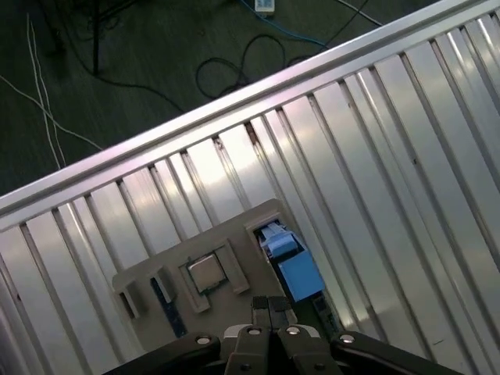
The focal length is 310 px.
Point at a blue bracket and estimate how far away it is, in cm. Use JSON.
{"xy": [299, 269], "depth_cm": 19.3}
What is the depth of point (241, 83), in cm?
120.6
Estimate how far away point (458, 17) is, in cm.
36.2
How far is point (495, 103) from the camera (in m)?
0.36
